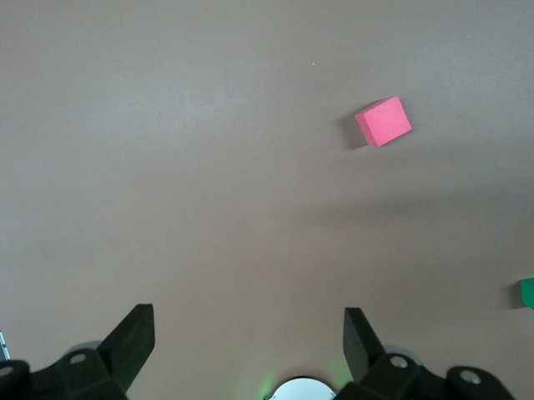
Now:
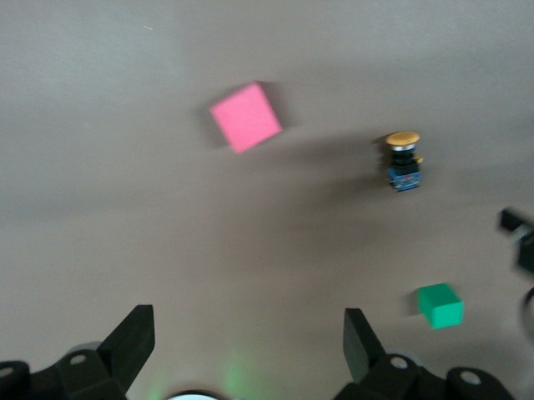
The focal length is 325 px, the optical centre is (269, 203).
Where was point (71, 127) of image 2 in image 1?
[247, 133]
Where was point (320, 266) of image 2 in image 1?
[429, 253]
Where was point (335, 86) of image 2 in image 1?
[444, 101]
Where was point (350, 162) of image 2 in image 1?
[455, 161]
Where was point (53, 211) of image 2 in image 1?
[221, 197]
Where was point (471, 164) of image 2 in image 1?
out of view
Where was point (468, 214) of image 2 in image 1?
out of view
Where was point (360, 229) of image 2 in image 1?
[464, 220]
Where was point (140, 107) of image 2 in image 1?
[299, 118]
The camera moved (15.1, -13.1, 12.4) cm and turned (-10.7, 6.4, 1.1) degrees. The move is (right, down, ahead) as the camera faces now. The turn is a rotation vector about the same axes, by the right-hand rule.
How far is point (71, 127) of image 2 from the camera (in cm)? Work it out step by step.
Same point in image 1: (247, 133)
Lens distortion: small
With the camera's turn undone = (247, 133) rotated by (10.7, -6.4, -1.1) degrees = (205, 65)
Disparity in x = 205 - 71 = 134 px
Pixels from centre = 205 - 269 = -64 px
Depth = (focal length × move right - pixels from centre × move ahead) / disparity = (325 × 15.1 - (-64) × 12.4) / 134 = (4907.5 - (-793.6)) / 134 = 5701.1 / 134 = 42.5 cm
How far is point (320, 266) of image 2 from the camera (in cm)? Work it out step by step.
Same point in image 1: (429, 253)
Lens distortion: small
With the camera's turn undone = (429, 253) rotated by (10.7, -6.4, -1.1) degrees = (385, 188)
Disparity in y = 188 - 266 = -78 px
Pixels from centre = 188 - 203 = -15 px
Depth = (focal length × move down - pixels from centre × move ahead) / disparity = (325 × (-13.1) - (-15) × 12.4) / (-78) = (-4257.5 - (-186)) / (-78) = -4071.5 / (-78) = 52.2 cm
